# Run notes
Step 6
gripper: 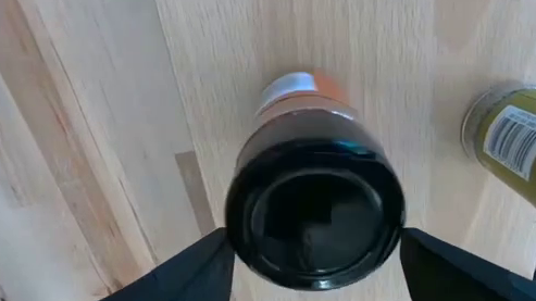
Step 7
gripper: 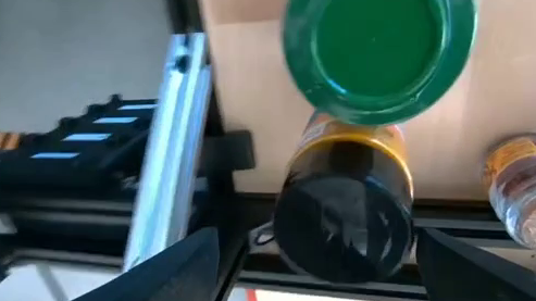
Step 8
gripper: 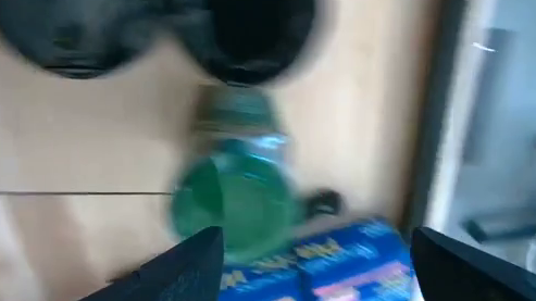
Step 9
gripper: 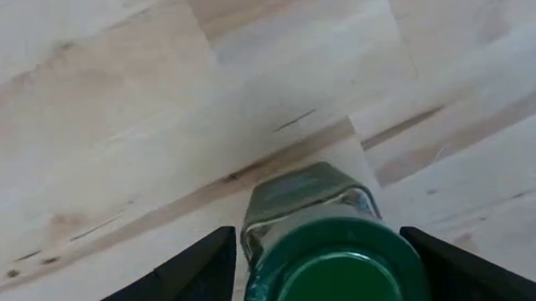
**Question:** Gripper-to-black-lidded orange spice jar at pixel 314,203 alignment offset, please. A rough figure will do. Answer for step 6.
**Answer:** 3 millimeters to the left and 17 millimeters up, then it's aligned.

